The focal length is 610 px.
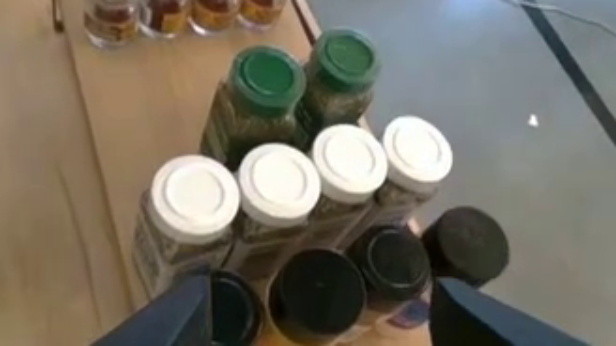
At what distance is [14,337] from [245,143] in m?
0.196

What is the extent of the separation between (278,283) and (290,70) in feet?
0.435

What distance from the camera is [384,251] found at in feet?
1.053

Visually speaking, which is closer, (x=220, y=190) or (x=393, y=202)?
(x=220, y=190)

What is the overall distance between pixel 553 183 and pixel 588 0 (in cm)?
89.5

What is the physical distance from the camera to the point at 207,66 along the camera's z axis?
48.2cm

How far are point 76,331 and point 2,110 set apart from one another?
0.609 ft

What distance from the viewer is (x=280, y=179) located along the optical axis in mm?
320

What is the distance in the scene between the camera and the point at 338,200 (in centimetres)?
33.7

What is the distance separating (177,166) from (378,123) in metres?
1.394

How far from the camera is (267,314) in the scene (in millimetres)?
302

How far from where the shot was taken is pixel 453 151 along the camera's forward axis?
169.8 cm

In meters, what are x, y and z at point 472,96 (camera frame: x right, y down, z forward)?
(0.478, -0.222, 1.834)

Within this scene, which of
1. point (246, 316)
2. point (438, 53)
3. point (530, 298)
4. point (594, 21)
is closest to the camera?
point (246, 316)

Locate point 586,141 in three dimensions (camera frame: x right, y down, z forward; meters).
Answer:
(0.829, -0.091, 1.879)

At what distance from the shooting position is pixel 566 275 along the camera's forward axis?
1590mm

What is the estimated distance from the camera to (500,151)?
1753 mm

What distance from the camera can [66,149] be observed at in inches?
17.95

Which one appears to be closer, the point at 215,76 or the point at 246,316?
the point at 246,316

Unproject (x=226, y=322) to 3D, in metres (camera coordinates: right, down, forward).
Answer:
(-0.038, 0.068, 0.274)

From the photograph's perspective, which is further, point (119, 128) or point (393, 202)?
point (119, 128)

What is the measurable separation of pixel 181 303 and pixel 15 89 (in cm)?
44.1

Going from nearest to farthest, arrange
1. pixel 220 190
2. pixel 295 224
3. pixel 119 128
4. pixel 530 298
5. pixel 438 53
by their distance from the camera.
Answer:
1. pixel 220 190
2. pixel 295 224
3. pixel 119 128
4. pixel 530 298
5. pixel 438 53
